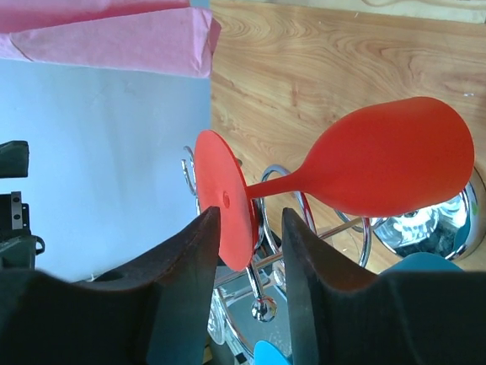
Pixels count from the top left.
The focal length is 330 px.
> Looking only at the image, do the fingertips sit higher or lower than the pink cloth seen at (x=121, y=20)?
Lower.
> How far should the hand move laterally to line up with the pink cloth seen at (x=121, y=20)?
Left by 13.2 cm.
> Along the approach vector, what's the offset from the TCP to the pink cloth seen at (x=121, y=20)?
23.4 cm.
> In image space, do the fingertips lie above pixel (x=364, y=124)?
No.
